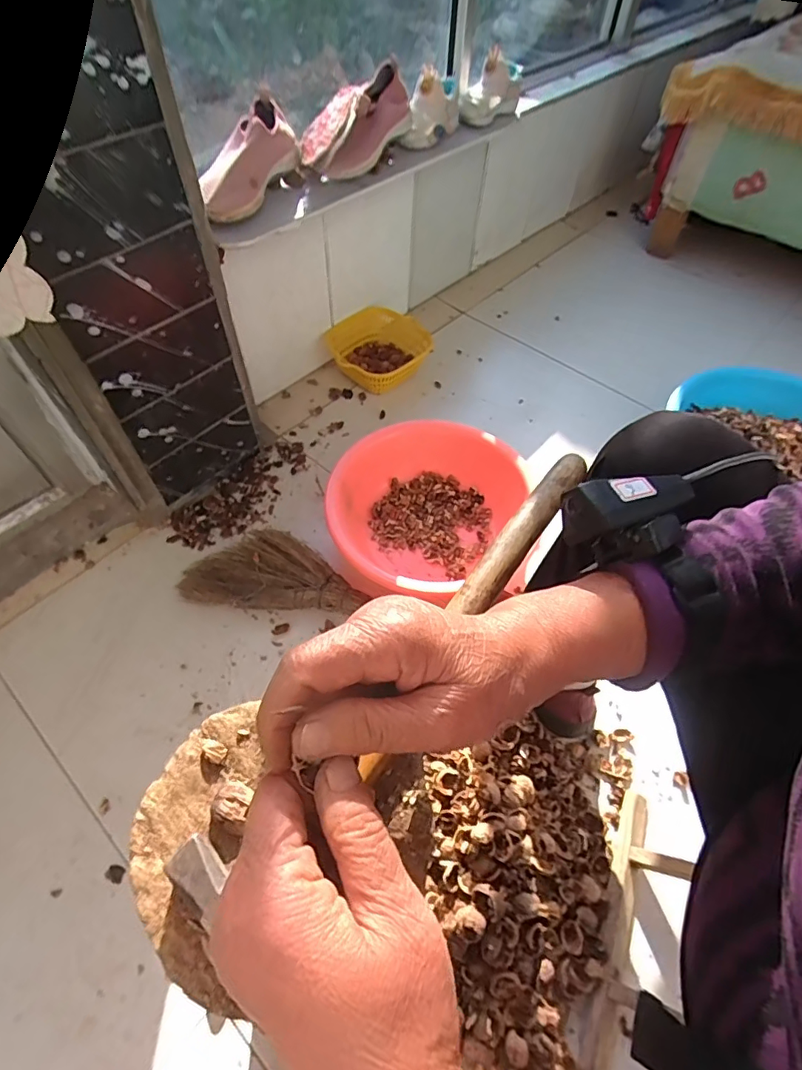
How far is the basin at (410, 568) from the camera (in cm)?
86.9
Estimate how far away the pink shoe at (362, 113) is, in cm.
84.4
